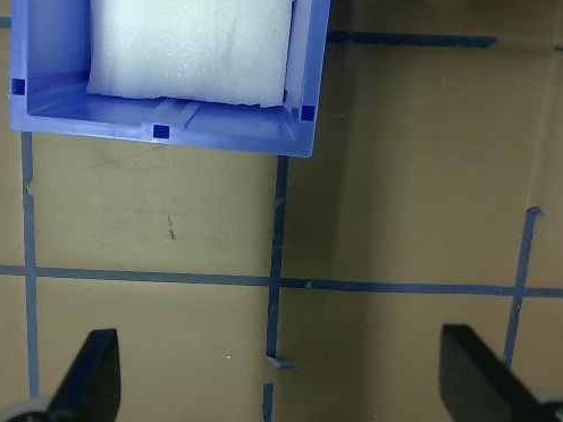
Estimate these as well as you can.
**Question:** if the hand moves 40 cm straight ahead, does it still fall short of the blue bin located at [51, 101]
Return a boolean.
**Answer:** false

**Question:** The blue bin: left or right of the hand?
**Answer:** left

